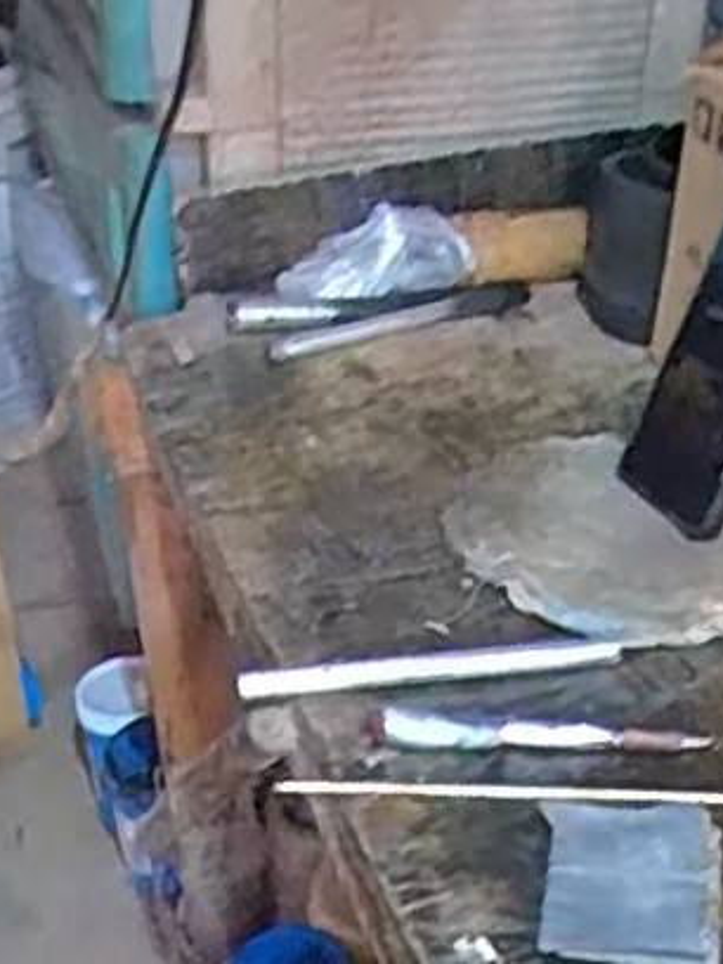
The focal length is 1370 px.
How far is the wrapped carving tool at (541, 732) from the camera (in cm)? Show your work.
Edges: (370, 722), (707, 749)
Real size across the line of sight ≈ 13.6 cm
Size in pixels = √((707 − 370)² + (749 − 722)²) = 338 px
Distance = focal length × real size / size in pixels = 1370 × 13.6 / 338 = 55.1 cm
